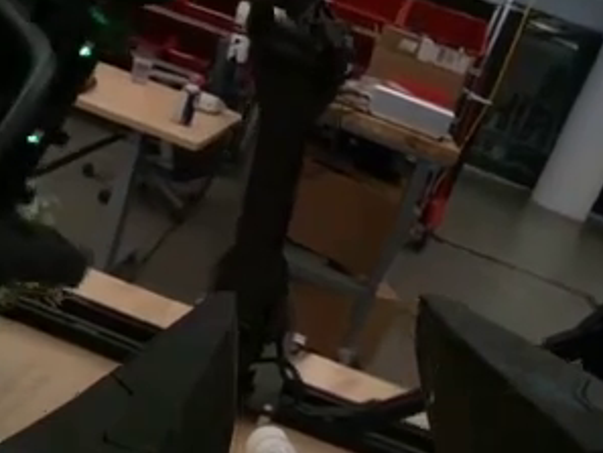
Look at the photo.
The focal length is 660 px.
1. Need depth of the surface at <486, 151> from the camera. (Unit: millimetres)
Roughly 6067 mm
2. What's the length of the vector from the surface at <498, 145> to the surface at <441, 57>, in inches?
Roughly 128.0 in
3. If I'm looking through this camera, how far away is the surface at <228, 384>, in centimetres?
Roughly 9.2 cm
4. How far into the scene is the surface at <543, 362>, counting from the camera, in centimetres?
Roughly 8.1 cm
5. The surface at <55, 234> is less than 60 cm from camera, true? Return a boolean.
True
